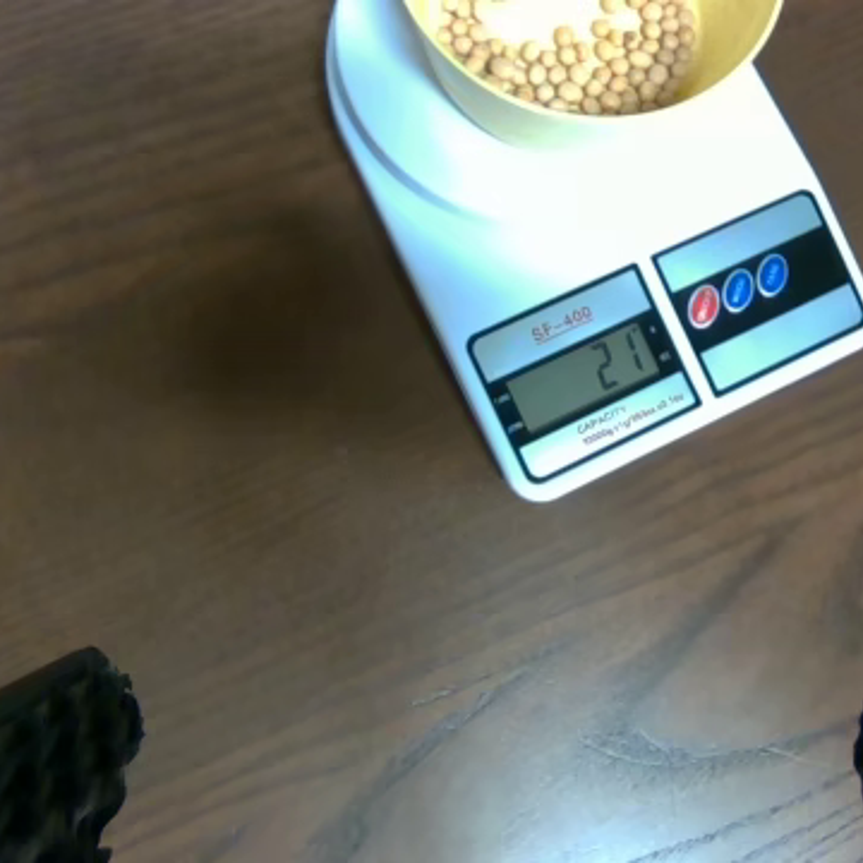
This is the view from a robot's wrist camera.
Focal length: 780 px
How long would a straight line from the display seen at (593,372) to the scale seen at (631,264) be?
A: 4.1 centimetres
B: 2.4 centimetres
A
Judging by the image, how wide do you think the display seen at (593,372) is?
2.0 centimetres.
Compute the real length of the display seen at (593,372).
A: 2.3 centimetres
B: 1.1 centimetres
C: 4.9 centimetres
C
If I'm looking through this camera, how far away is the display seen at (593,372)?
A: 14.6 centimetres
B: 7.9 centimetres
C: 27.1 centimetres
D: 4.3 centimetres
C
